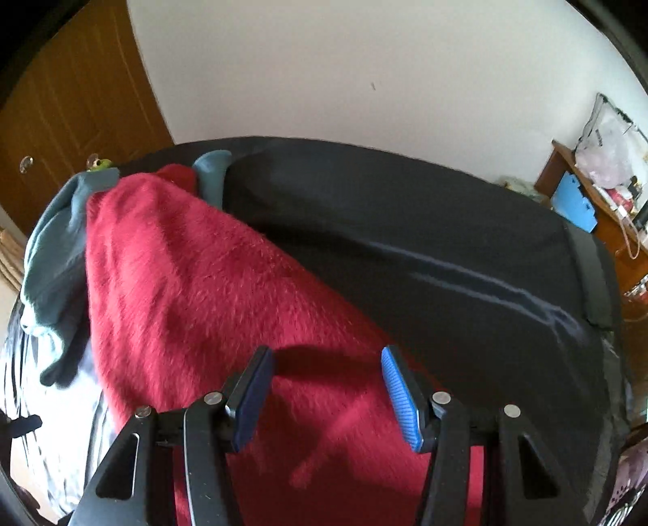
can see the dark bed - YES
